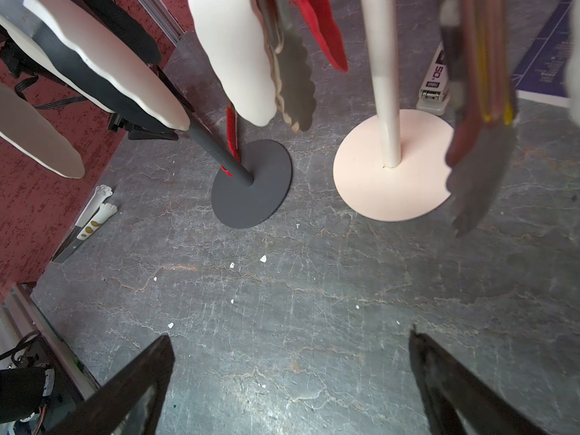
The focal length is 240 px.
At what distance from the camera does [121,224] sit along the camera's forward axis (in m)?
0.468

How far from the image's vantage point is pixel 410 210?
0.261 meters

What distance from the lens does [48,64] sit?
0.575 feet

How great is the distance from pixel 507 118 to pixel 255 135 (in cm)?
36.0

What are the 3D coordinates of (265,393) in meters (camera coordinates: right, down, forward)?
(-0.025, 0.172, 0.259)

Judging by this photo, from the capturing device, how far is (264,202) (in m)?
0.345

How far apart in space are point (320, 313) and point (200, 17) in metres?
0.250

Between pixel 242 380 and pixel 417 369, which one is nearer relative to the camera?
pixel 417 369

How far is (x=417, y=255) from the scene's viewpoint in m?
0.247

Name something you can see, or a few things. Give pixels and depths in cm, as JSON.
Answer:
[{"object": "stapler", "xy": [433, 86], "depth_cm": 26.7}]

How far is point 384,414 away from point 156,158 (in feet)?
1.744

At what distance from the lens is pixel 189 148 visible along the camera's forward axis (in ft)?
1.533

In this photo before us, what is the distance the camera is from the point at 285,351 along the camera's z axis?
26.6 cm

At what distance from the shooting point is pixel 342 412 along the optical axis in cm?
22.7

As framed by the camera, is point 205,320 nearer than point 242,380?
No

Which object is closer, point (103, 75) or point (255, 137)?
point (103, 75)

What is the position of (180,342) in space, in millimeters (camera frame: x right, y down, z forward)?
(-144, 153, 323)

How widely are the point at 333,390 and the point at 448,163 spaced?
22.5cm
